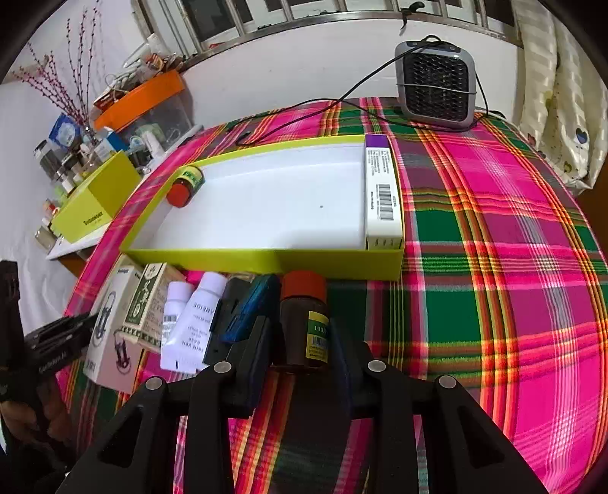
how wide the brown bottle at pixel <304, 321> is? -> That'd be about 23 mm.
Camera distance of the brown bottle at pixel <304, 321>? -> 106 mm from the camera.
